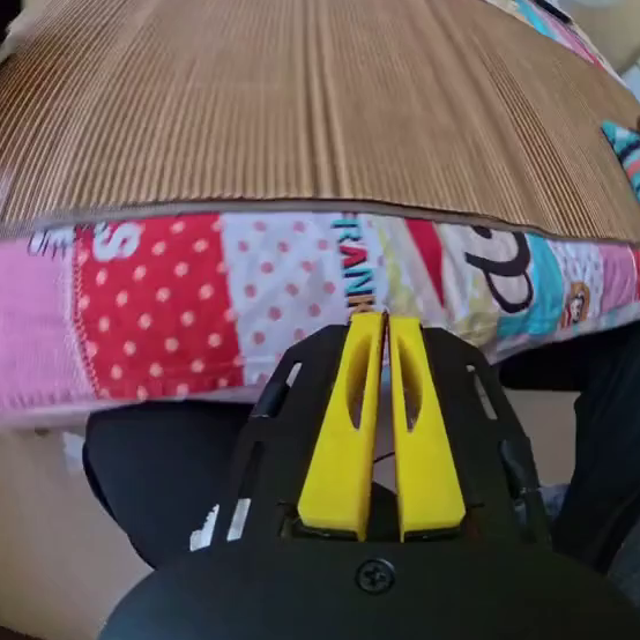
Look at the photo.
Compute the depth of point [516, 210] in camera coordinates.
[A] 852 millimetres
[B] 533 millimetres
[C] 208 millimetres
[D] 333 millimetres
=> [D]
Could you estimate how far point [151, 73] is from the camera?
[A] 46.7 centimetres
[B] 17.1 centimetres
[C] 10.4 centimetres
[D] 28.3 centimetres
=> [D]
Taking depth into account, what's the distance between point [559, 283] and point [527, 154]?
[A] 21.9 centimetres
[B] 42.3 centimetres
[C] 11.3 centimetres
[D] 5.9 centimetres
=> [A]
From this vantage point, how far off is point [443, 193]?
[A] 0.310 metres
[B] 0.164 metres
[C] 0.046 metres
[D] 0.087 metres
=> [A]
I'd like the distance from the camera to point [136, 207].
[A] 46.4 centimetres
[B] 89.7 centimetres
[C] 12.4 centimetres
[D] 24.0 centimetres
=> [D]
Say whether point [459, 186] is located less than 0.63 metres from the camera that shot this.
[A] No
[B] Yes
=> [B]
